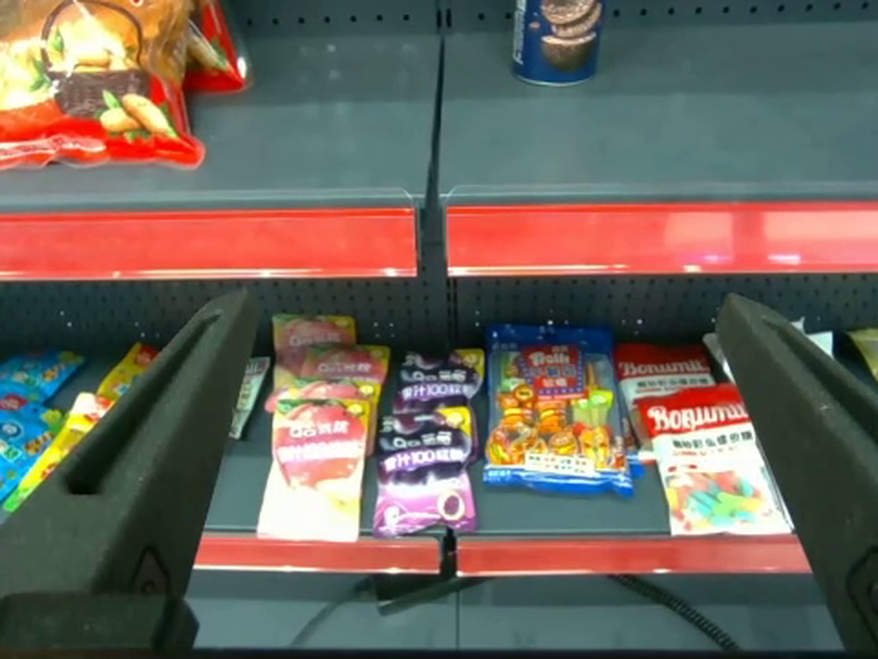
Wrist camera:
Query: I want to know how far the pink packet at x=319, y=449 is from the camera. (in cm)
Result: 66.8 cm.
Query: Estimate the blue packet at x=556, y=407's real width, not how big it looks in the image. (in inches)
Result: 6.0 in.
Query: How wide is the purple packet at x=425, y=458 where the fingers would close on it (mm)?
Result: 95 mm.
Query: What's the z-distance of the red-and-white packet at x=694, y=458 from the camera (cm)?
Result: 65.1 cm.
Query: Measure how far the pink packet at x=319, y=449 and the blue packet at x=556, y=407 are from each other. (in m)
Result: 0.274 m.
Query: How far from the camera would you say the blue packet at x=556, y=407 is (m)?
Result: 0.697 m.
